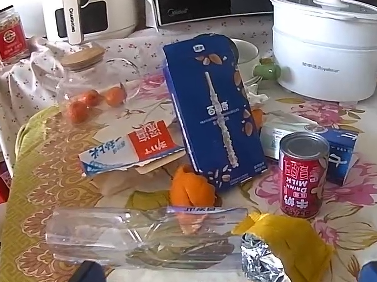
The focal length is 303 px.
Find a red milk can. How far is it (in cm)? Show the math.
Position in the image: (305, 175)
Opposite edges: (279, 174), (326, 175)
Size in the image = √((326 − 279)² + (175 − 174)²) = 47 px
True size ≈ 4.7 cm
Depth = focal length × true size / size in the image = 303 × 4.7 / 47 = 30.3 cm
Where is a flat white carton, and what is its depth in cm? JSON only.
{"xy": [132, 154], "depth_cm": 37.6}
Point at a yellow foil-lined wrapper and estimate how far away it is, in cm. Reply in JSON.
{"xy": [284, 258], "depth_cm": 23.0}
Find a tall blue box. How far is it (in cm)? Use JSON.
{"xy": [215, 111], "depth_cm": 33.8}
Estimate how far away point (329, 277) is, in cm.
27.4
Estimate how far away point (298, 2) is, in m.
0.483
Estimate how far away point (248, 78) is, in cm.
51.4
